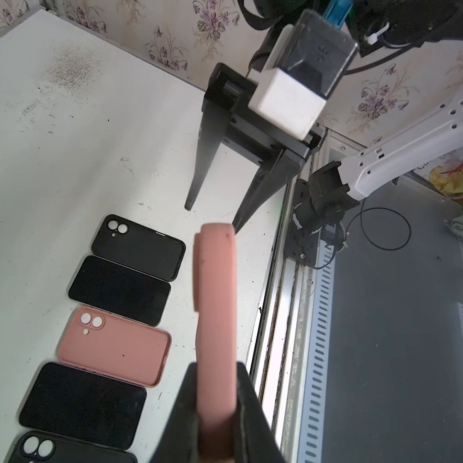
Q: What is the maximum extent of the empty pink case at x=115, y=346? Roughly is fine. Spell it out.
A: fifteen centimetres
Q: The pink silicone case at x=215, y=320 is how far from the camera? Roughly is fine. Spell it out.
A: seven centimetres
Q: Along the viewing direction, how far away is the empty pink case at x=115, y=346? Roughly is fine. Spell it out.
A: thirty-nine centimetres
